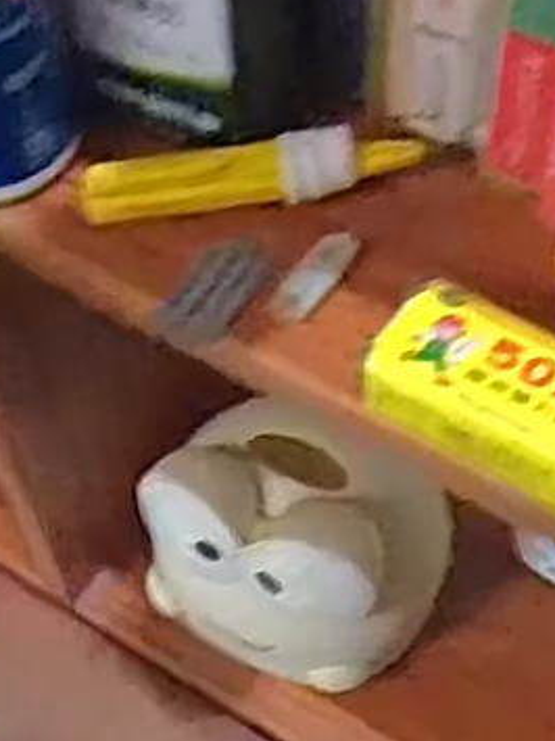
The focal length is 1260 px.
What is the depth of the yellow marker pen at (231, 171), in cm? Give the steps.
Edge pixels: (75, 198), (430, 147)
Physical span across the view ≈ 11.6 cm
Apparent span = √((430 − 75)² + (198 − 147)²) = 359 px
Distance = focal length × physical span / apparent span = 1260 × 11.6 / 359 = 40.7 cm
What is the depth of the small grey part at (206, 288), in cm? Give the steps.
Edge pixels: (258, 244), (169, 343)
Physical span across the view ≈ 4.3 cm
Apparent span = √((258 − 169)² + (343 − 244)²) = 133 px
Distance = focal length × physical span / apparent span = 1260 × 4.3 / 133 = 40.7 cm
